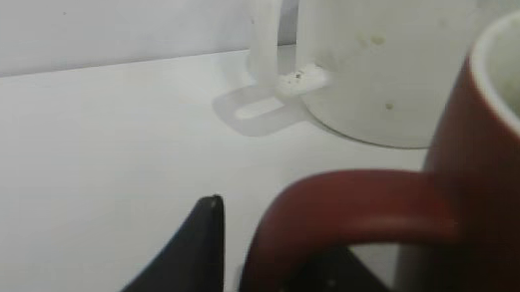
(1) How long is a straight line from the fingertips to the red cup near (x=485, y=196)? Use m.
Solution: Approximately 0.066 m
